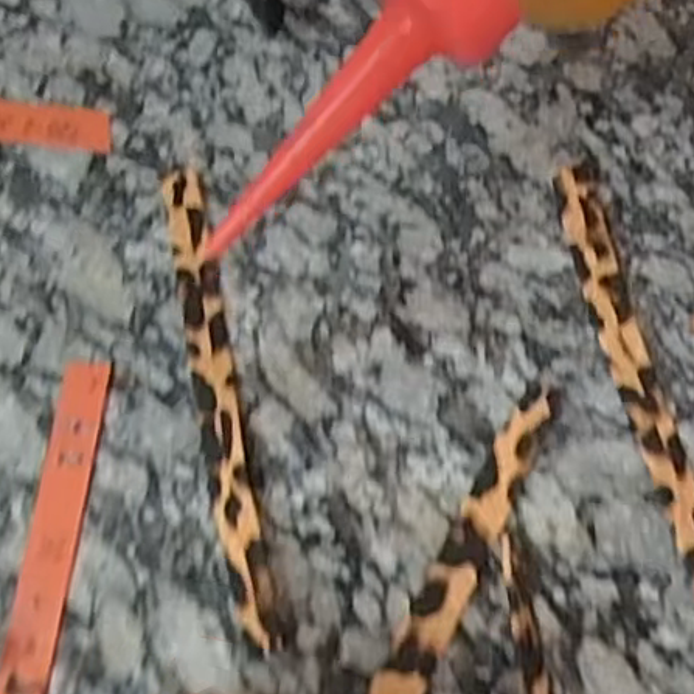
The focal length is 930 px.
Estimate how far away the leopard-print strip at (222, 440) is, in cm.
23.7
